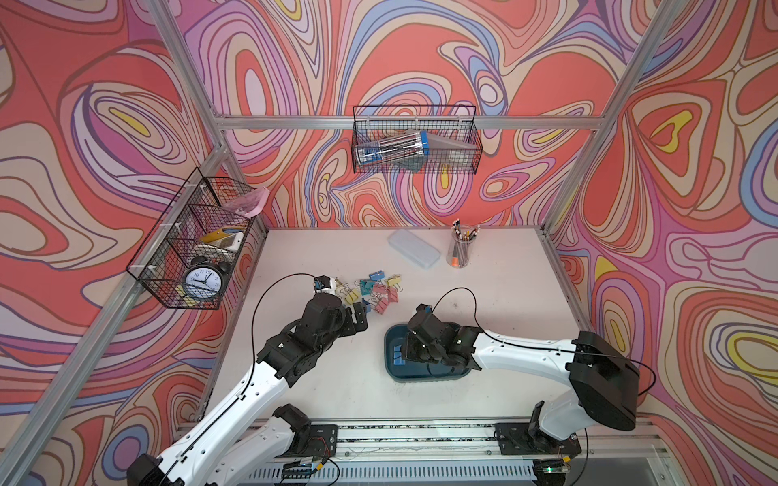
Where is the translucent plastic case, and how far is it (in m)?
(416, 249), 1.138 m
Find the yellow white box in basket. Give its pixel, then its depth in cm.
(231, 238), 75.5 cm
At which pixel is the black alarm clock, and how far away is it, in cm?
(203, 281), 68.7 cm
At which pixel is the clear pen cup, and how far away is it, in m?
(463, 237), 0.974 m
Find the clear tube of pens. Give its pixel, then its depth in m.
(416, 144), 0.794 m
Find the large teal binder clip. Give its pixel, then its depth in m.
(366, 286), 1.015 m
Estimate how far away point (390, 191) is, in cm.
113.7
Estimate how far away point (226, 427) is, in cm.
43.3
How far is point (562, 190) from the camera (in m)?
1.127
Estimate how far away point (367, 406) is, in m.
0.815
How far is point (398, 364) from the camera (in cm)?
84.7
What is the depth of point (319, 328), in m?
0.560
